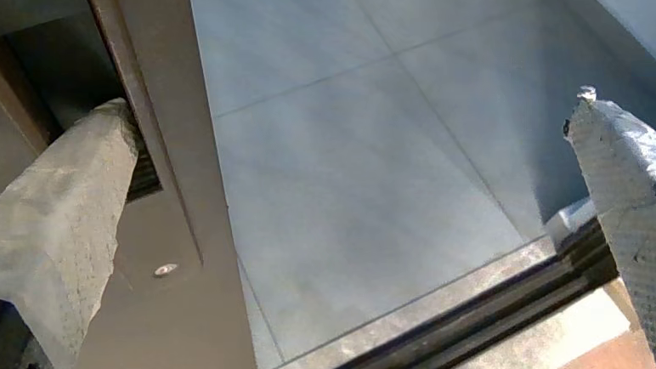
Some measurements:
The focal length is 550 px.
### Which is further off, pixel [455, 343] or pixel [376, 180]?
My answer is pixel [376, 180].

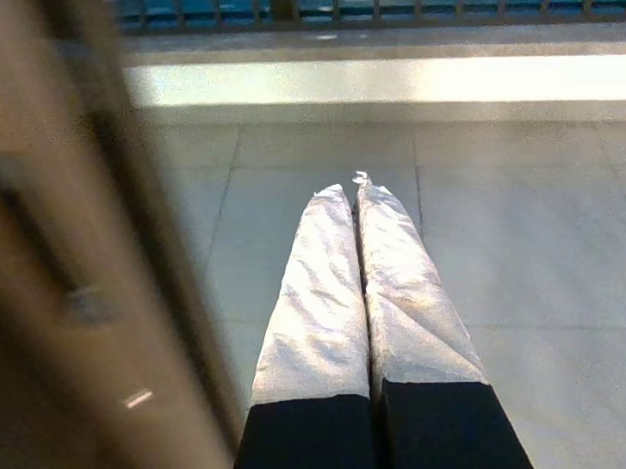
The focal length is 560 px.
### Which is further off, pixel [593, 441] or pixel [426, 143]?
My answer is pixel [426, 143].

